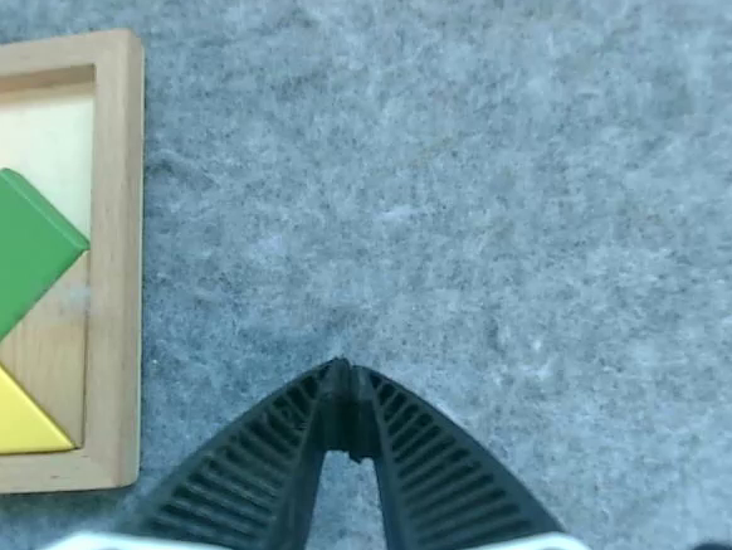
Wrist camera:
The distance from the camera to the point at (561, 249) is 5.5 inches.
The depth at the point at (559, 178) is 5.6 inches.
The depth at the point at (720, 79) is 5.5 inches.
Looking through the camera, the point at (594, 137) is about 5.6 inches away.
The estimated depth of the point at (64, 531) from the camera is 5.7 inches.
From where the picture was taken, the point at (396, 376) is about 5.5 inches away.
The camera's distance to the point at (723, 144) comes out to 5.4 inches.
